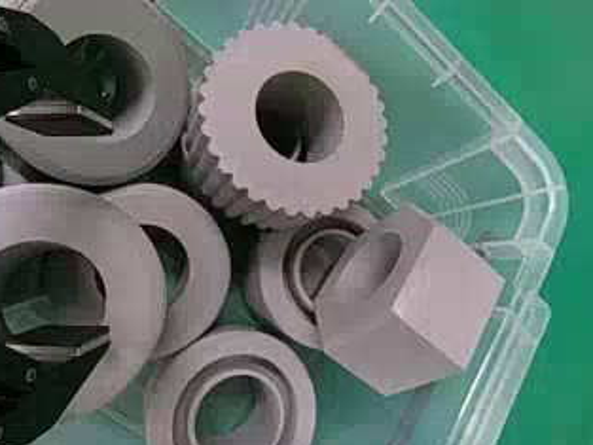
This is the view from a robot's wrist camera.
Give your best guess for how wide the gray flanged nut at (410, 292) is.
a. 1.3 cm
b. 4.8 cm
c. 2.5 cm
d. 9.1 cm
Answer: d.
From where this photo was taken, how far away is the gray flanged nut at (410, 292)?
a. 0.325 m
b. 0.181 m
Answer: b.
